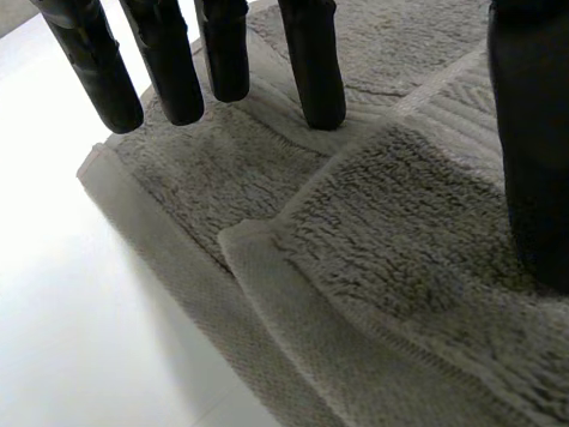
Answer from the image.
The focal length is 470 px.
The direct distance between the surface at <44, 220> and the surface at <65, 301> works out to 6.4 cm.
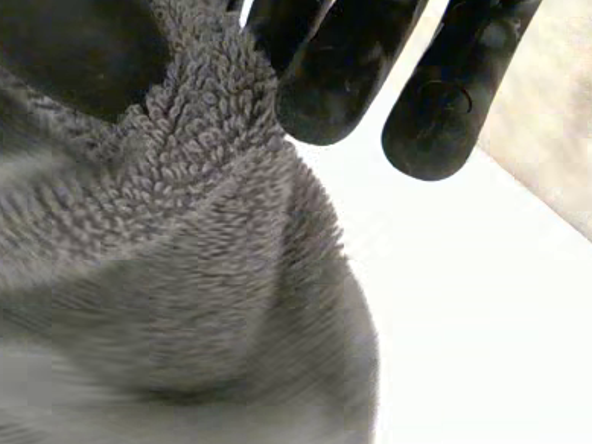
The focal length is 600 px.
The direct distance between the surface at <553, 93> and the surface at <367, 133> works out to 21.4 cm.
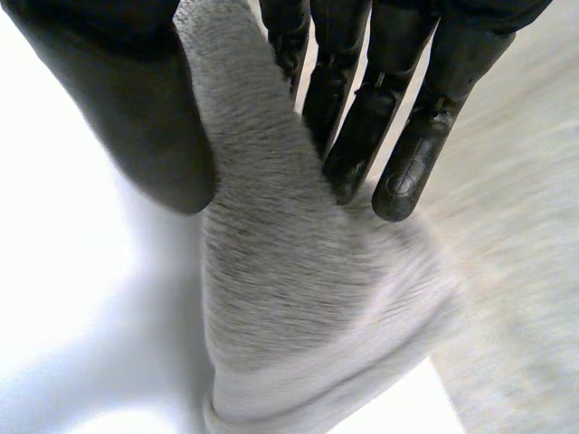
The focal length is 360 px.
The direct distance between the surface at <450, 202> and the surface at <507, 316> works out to 19.4 cm.
